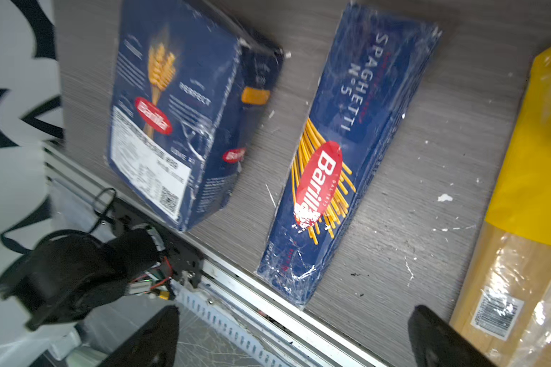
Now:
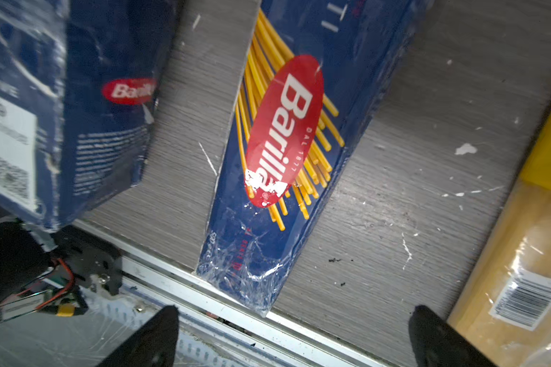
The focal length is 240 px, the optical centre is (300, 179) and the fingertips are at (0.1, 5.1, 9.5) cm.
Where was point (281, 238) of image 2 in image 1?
[315, 249]
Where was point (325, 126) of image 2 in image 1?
[344, 180]
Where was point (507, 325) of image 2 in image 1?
[485, 334]
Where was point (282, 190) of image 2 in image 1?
[317, 217]
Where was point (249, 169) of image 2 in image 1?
[297, 203]
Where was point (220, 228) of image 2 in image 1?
[276, 240]
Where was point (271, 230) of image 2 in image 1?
[309, 243]
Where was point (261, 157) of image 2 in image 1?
[304, 196]
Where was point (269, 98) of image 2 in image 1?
[311, 163]
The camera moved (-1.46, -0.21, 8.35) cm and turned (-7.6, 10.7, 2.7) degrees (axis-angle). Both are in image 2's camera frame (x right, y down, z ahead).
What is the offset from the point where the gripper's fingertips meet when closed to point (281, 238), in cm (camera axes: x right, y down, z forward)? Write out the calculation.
Match in image 1: (315, 249)
Lens distortion: small, but non-square pixels can throw off triangulation
Estimated depth ≈ 15.1 cm
Right of the camera ≈ -1.2 cm
Down from the camera ≈ 3.5 cm
From the fingertips = (right, down, depth) - fingertips = (-1.2, 3.5, 15.1) - (0.1, 5.1, 9.5) = (-1.3, -1.6, 5.6) cm
If I closed now, would that point be between the fingertips? no
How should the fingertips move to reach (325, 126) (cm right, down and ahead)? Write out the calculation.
Match in image 1: (344, 180)
Lens distortion: small
Without the rotation = (344, 180) rotated by (7.6, -10.7, -2.7) degrees = (298, 147)
Shift in x = 298 - 325 = -27 px
Pixels from centre = 298 - 300 = -2 px
Depth = (focal length * move right - pixels from centre * move ahead) / shift = (240 * (-1.46) - (-2) * 8.35) / (-27) = (-350.4 - (-16.7)) / (-27) = -333.7 / (-27) = 12.4 cm
Right of the camera ≈ 1.3 cm
Down from the camera ≈ -2.5 cm
From the fingertips = (right, down, depth) - fingertips = (1.3, -2.5, 12.4) - (0.1, 5.1, 9.5) = (1.2, -7.6, 2.9) cm
If I closed now, would that point be between the fingertips? no
